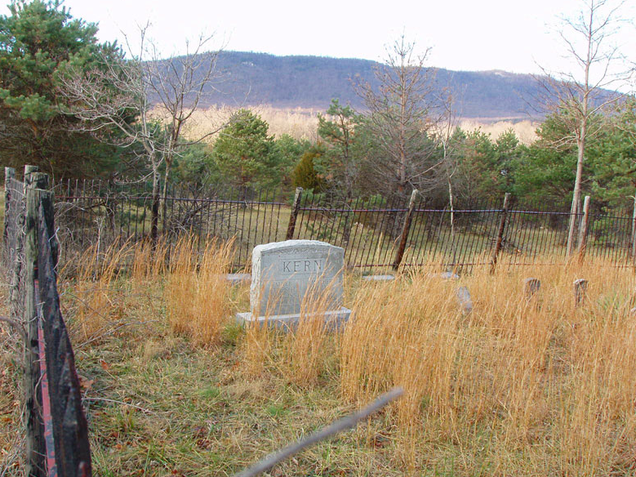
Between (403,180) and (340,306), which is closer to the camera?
(340,306)

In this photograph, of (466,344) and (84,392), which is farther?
(466,344)

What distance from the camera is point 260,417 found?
362 cm

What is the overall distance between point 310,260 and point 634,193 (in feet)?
41.0

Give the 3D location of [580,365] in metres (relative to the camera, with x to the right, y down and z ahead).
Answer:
(2.26, 1.09, 4.28)

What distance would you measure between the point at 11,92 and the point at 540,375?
34.2ft

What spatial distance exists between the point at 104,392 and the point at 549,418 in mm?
3368

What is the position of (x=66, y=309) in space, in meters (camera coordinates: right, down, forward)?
(-2.29, 0.64, 4.50)

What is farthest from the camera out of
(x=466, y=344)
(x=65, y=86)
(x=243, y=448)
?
(x=65, y=86)

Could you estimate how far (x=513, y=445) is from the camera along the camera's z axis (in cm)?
323

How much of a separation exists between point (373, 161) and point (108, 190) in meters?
11.2

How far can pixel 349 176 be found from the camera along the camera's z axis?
1707cm

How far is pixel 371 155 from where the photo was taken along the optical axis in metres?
17.6

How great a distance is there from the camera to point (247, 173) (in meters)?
19.4

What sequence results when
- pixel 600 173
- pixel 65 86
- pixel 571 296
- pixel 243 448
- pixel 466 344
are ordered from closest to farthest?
pixel 243 448
pixel 466 344
pixel 571 296
pixel 65 86
pixel 600 173

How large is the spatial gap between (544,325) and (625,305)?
1024 mm

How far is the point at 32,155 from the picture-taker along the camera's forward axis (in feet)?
32.9

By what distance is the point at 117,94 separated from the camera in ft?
33.2

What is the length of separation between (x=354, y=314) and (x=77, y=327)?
2.48 meters

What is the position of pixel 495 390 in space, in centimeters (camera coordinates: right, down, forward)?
(139, 119, 389)

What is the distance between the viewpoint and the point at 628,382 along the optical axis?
12.0 ft

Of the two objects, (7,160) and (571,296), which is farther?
(7,160)

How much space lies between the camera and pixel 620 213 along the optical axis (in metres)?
15.1
